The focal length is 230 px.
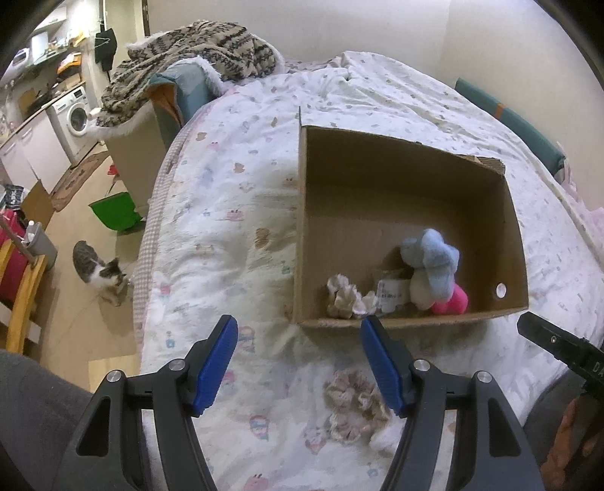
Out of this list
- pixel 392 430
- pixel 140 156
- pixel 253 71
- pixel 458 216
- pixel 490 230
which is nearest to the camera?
pixel 392 430

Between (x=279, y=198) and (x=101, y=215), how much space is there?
1.009 meters

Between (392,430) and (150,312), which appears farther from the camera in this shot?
(150,312)

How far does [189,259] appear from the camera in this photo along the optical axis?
10.58 inches

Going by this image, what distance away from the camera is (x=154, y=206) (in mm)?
334

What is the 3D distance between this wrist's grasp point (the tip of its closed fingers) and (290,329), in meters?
0.108

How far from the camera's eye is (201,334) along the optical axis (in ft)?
0.718

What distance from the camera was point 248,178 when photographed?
359 millimetres

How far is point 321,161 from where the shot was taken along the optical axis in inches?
9.83

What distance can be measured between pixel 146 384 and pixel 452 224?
38.7 cm

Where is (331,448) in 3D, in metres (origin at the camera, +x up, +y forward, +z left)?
(-0.184, 0.166, -0.031)

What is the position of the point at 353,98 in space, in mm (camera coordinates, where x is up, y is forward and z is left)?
(590, 701, -202)

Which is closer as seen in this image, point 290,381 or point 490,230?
point 290,381

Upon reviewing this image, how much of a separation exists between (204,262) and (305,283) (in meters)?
0.127

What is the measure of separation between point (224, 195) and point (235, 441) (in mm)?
321

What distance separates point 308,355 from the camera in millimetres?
218

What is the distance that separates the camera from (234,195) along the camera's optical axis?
1.089 ft

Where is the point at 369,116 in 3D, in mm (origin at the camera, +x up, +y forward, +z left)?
(434, 601, -216)

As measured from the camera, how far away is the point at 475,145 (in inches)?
23.14

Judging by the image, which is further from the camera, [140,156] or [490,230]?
[140,156]

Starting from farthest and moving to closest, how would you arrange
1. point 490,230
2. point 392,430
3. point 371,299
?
1. point 490,230
2. point 371,299
3. point 392,430

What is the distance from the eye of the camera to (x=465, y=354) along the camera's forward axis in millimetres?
216

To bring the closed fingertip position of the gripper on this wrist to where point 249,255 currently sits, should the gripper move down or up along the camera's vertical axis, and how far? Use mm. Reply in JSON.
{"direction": "up", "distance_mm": 36}

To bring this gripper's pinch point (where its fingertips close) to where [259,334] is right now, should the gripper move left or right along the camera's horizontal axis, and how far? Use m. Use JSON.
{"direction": "left", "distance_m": 0.039}

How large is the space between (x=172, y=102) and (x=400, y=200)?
1.507 feet

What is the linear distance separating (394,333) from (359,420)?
0.346ft

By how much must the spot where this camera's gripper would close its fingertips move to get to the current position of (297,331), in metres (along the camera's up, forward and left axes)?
(-0.042, 0.100, 0.002)
